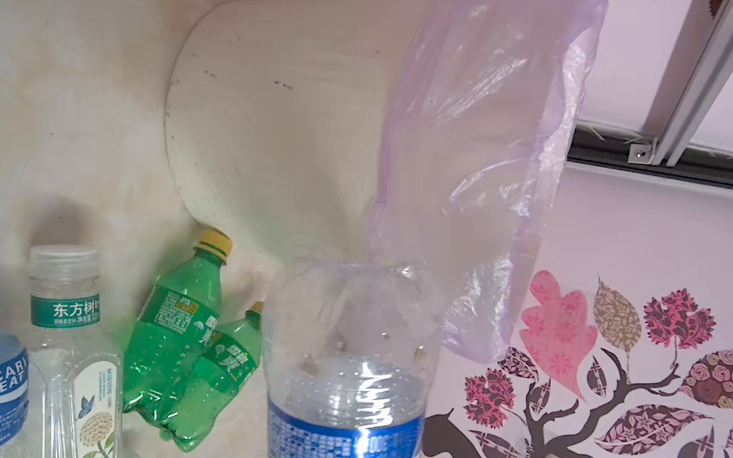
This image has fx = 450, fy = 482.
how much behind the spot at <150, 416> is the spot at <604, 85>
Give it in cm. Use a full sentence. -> In this image, the spot at <604, 85> is behind the spot at <150, 416> by roughly 26.9 cm.
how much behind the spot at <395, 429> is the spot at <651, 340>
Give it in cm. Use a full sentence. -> In this image, the spot at <651, 340> is behind the spot at <395, 429> by roughly 49.7 cm.
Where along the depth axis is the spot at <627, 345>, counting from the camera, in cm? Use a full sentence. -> Measured from the camera, the spot at <627, 345> is 64.6 cm away.
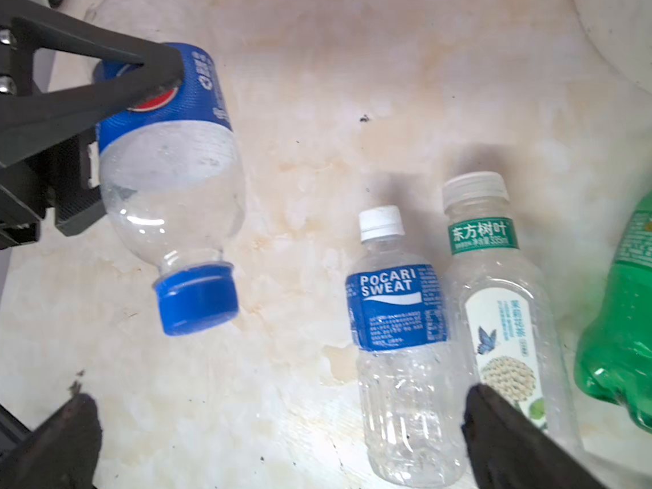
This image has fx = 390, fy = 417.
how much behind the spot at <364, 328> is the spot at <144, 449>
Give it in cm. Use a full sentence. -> In this image, the spot at <144, 449> is behind the spot at <364, 328> by roughly 15.0 cm.
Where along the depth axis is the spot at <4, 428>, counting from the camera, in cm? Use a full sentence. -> Measured from the camera, the spot at <4, 428> is 51.8 cm away.
